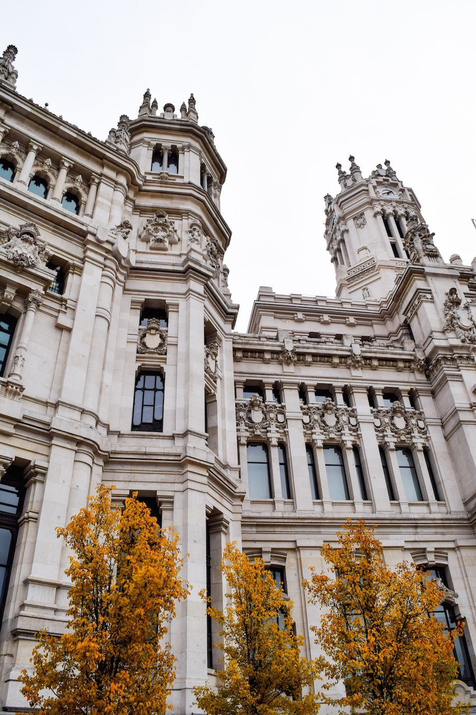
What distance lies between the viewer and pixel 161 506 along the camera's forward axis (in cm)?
2078

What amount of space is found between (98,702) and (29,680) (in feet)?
5.54

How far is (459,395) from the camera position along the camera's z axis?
3138 centimetres

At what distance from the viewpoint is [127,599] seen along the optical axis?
1258cm

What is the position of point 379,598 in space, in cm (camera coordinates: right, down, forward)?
(500, 851, 1989)

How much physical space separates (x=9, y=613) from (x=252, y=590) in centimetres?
718

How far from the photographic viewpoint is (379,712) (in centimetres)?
1591

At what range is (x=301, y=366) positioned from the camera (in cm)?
3278

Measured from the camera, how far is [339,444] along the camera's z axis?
30.5 meters

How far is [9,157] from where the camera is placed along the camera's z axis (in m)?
26.3

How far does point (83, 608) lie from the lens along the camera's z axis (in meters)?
12.9

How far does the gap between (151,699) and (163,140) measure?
3142 cm

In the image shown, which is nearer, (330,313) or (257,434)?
(257,434)

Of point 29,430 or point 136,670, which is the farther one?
point 29,430

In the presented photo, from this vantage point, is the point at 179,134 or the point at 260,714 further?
the point at 179,134

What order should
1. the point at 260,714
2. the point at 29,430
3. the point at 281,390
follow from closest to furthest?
the point at 260,714 < the point at 29,430 < the point at 281,390

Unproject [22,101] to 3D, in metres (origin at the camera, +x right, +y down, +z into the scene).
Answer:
(-10.32, -12.24, 26.95)

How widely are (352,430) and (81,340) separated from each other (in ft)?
51.8

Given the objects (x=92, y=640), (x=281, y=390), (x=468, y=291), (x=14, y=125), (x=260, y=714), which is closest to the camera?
(x=92, y=640)

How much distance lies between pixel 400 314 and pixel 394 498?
48.4 ft

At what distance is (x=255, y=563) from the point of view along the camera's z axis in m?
18.6

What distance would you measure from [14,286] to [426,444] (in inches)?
889

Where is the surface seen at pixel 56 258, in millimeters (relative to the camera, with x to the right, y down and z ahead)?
(-7987, -4349, 24828)
